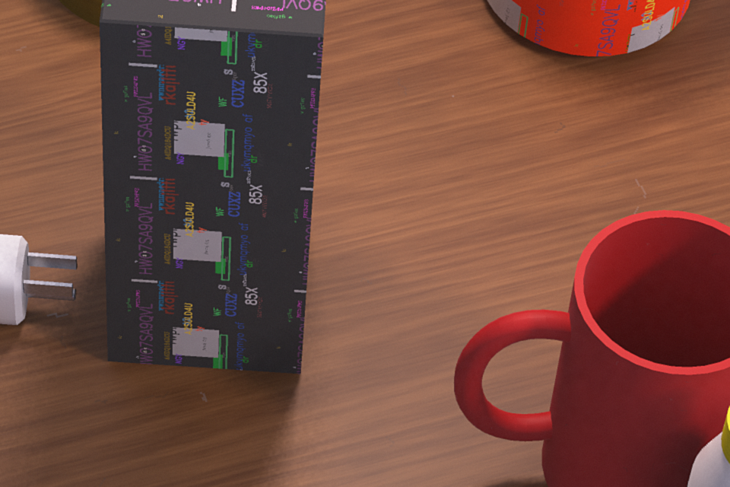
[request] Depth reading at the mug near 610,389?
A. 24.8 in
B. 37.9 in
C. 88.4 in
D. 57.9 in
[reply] B.
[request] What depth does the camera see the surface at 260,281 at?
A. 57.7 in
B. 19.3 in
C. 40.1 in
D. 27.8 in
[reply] C.
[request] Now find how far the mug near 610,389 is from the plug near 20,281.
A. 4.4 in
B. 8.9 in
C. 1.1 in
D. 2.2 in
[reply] B.
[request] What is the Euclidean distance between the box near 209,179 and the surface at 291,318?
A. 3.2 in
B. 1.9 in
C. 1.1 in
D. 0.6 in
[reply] A.
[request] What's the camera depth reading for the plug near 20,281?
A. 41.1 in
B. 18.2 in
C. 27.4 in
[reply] A.
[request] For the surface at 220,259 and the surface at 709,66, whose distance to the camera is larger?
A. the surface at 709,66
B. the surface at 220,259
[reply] A.
